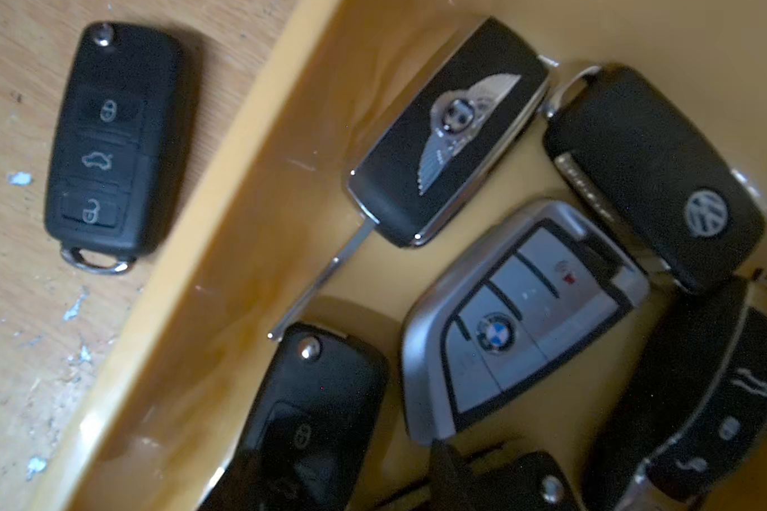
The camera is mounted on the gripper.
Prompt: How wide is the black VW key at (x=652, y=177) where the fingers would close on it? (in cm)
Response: 3.3 cm.

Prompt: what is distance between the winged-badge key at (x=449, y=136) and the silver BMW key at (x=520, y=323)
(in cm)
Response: 5.2 cm.

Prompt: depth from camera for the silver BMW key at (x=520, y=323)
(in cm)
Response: 10.4 cm.

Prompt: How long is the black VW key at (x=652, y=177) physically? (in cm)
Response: 6.4 cm.

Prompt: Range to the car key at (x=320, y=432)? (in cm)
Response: 10.1 cm.

